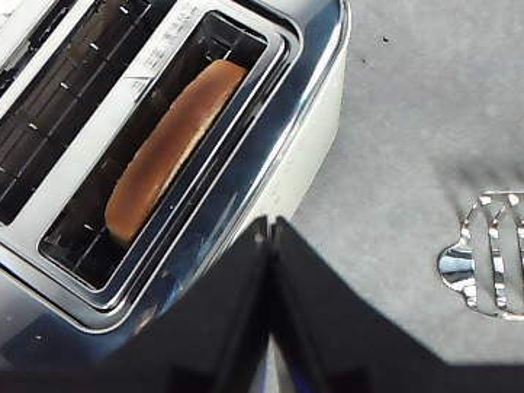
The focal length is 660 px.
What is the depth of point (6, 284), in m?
0.29
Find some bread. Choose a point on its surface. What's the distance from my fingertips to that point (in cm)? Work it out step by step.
Where the fingertips would meet: at (274, 263), depth ≈ 12.3 cm
Bread: at (202, 100), depth ≈ 30.0 cm
Ahead = object depth − fingertip depth = 30.0 − 12.3 = 17.7 cm
Right of the fingertips ≈ -3.2 cm
Down from the fingertips ≈ -3.2 cm
Distance = √(ahead² + right² + down²) = √(17.7² + (-3.2)² + (-3.2)²) = 18.3 cm
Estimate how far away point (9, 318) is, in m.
0.28
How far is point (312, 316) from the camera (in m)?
0.09
